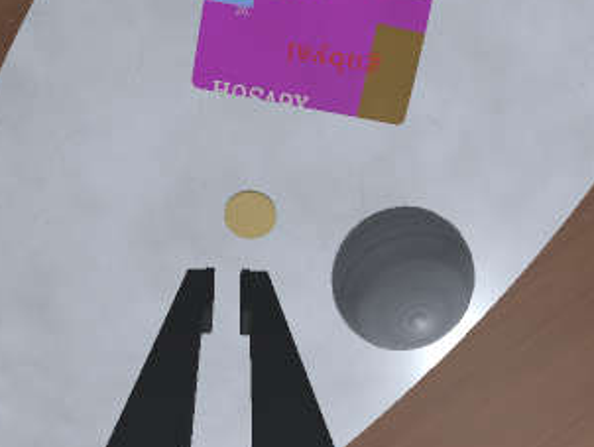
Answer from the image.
1. am i right that the ball at 404,278 is further from camera than the coin at 250,213
Answer in JSON.
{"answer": false}
2. i need the depth for the point at 256,197
(Unit: inches) Answer in JSON.
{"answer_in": 9.1}
3. From this vantage point, how far off is the point at 508,42 (inches)? Answer in JSON.
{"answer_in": 8.1}
4. From this vantage point, how far off is the card at 309,38 (inches)? Answer in JSON.
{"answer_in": 8.0}
5. What depth would a depth sensor at the camera report for the point at 500,335 (inches)? Answer in JSON.
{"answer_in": 10.8}
6. How far are the ball at 404,278 and the point at 321,359 from each other (inches)? Answer in JSON.
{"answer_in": 3.8}
